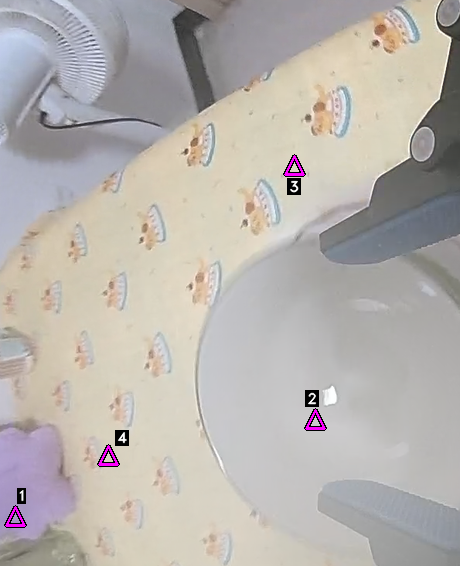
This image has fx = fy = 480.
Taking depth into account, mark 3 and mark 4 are 0.35 m apart.
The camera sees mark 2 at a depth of 0.20 m.
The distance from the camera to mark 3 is 0.33 m.
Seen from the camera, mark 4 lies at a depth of 0.47 m.
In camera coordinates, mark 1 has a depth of 0.47 m.
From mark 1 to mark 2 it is 0.45 m.
